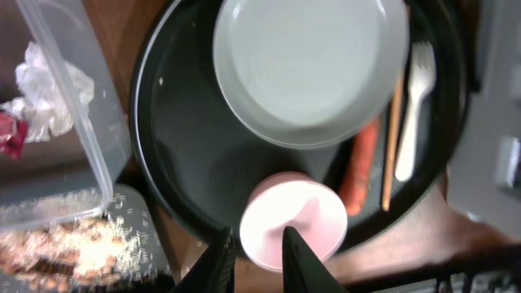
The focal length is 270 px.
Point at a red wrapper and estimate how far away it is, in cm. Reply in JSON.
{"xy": [13, 127], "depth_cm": 24.9}
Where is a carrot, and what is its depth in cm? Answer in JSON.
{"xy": [355, 183], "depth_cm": 30.3}
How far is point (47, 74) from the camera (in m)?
0.23
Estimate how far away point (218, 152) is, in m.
0.30
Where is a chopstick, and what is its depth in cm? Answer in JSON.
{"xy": [399, 89], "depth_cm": 28.7}
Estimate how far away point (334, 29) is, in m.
0.26
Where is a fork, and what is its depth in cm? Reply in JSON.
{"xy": [422, 80], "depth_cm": 28.0}
